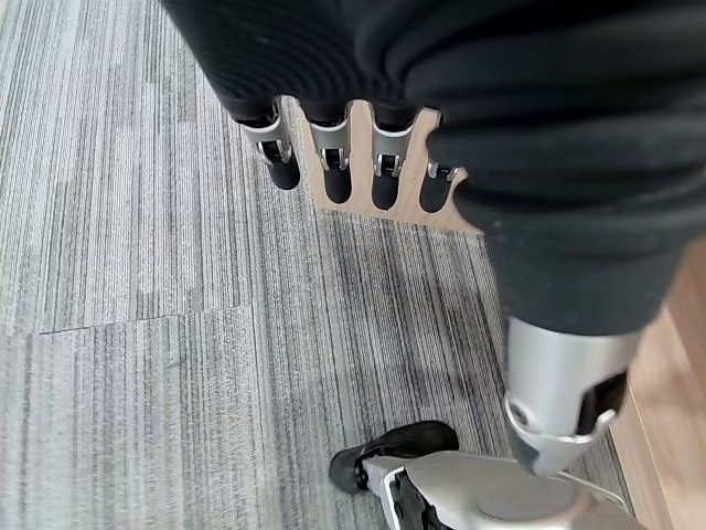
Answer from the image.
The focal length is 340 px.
Operator: Need depth of point column 181, row 336 from the camera. Answer in centimetres. Reply in plain English.
Robot: The camera is separated from point column 181, row 336 by 54.2 cm.
Operator: Quick one: point column 415, row 480 nearer the lens than point column 452, row 363? Yes or no?
Robot: yes
Operator: Estimate the camera's range to point column 541, row 299. Answer in centimetres. Reply in plain English.
Robot: In camera coordinates, point column 541, row 299 has a depth of 6.1 cm.
Operator: What's the spatial distance between point column 541, row 299 and point column 415, row 480, in centimetres? Reply in plain English.
Robot: distance from point column 541, row 299 to point column 415, row 480 is roughly 24.5 cm
Operator: In this picture, how far from the camera is point column 632, row 446, in centimetres? Reply in plain English.
Robot: The depth at point column 632, row 446 is 49.7 cm.
Operator: How far is point column 423, row 313 from me, looking through this camera, in centimetres? Reply in plain English.
Robot: Point column 423, row 313 is at a depth of 58.2 cm.
Operator: how far point column 423, row 313 from point column 632, row 446
Answer in centimetres. Reply in plain English.
Robot: Straight-line distance, point column 423, row 313 to point column 632, row 446: 34.7 cm.
Operator: Check whether the distance from the camera to point column 271, row 240 exceeds 40 cm. Yes or no?
Robot: yes
